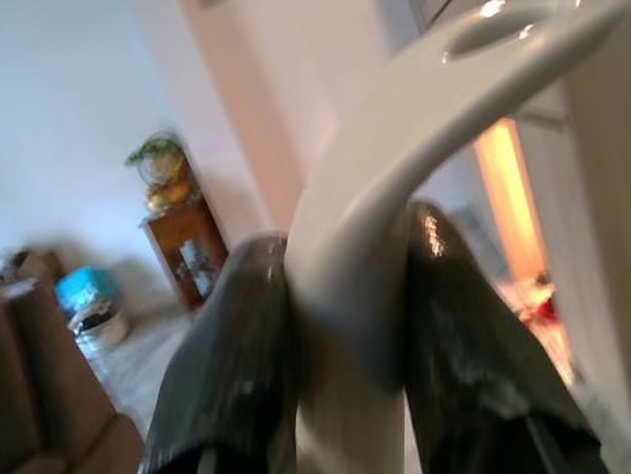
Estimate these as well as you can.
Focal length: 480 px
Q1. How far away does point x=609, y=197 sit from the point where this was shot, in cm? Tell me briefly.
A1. The range from the camera to point x=609, y=197 is 78.2 centimeters.

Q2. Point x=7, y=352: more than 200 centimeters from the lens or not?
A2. no

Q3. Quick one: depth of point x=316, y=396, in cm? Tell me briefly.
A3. The camera is separated from point x=316, y=396 by 8.1 centimeters.

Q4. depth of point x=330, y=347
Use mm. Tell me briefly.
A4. Along the camera's viewing axis, point x=330, y=347 is 76 millimeters out.

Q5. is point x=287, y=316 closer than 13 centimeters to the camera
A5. yes

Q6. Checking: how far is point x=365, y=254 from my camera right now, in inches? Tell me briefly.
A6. Point x=365, y=254 is at a depth of 2.6 inches.

